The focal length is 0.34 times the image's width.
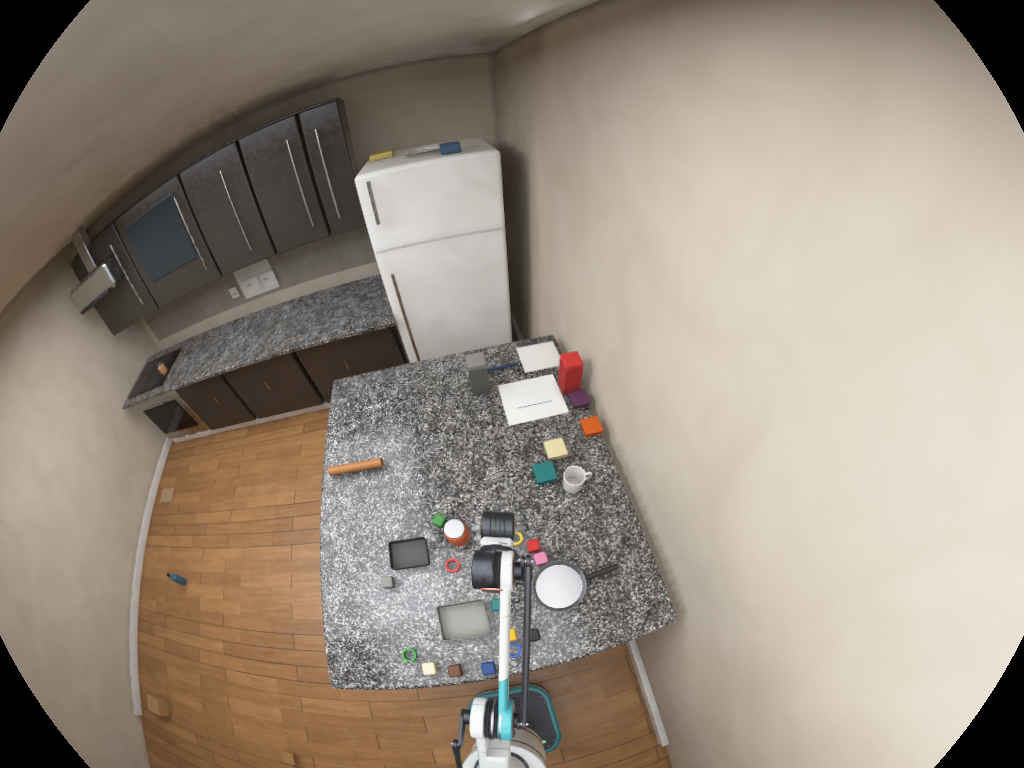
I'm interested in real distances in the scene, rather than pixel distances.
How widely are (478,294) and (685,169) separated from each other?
73.31 inches

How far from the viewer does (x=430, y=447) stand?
1558 millimetres

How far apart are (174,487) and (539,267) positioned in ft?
13.996

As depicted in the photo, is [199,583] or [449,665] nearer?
[449,665]

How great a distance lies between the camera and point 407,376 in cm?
186.8

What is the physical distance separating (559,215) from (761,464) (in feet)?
4.698

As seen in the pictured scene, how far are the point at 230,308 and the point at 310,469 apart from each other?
2011 millimetres

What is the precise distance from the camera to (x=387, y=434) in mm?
1614

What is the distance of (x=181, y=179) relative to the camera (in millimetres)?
1326

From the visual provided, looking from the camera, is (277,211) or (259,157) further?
(277,211)

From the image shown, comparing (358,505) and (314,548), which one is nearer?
(358,505)

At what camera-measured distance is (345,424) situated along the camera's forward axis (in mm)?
1662

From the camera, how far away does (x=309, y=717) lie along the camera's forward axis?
3.976 ft

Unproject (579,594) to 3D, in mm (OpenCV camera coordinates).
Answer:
(249, 778, 1091)

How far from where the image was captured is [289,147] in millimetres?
1520

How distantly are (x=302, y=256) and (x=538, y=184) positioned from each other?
232.1 centimetres

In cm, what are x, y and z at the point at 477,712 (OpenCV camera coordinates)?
(-7.3, 69.7, 49.0)

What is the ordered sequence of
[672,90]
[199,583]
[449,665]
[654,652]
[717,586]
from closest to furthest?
[672,90] < [717,586] < [449,665] < [654,652] < [199,583]

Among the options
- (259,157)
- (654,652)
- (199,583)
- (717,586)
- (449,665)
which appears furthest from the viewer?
(199,583)

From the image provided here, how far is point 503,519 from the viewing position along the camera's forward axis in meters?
0.692

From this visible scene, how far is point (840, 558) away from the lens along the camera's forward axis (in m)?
0.379

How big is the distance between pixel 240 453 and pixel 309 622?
1.868 metres

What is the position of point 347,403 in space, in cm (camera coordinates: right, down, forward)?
(-91.2, 10.8, 175.7)
